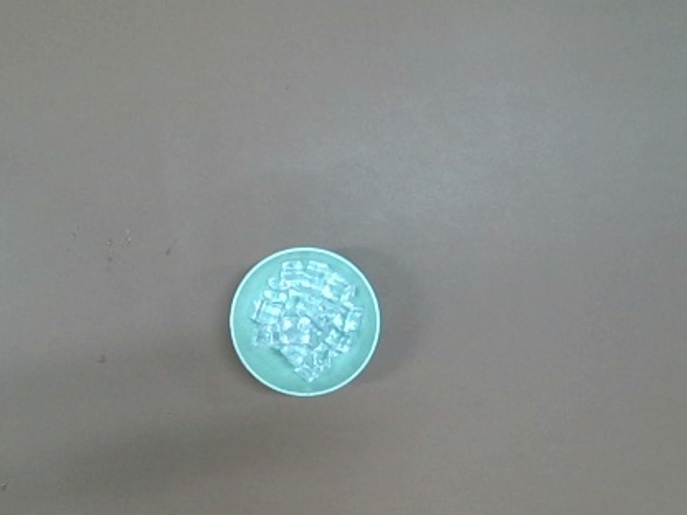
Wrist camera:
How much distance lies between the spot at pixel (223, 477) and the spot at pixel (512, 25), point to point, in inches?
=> approx 20.5 in
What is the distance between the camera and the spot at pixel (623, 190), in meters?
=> Roughly 0.625 m from the viewpoint.
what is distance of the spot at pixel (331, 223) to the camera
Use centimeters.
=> Close to 62.3 cm.
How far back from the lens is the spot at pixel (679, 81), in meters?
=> The camera is 0.624 m from the spot at pixel (679, 81).
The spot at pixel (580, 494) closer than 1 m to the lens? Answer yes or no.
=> Yes
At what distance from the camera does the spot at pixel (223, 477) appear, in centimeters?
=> Looks like 62.5 cm.
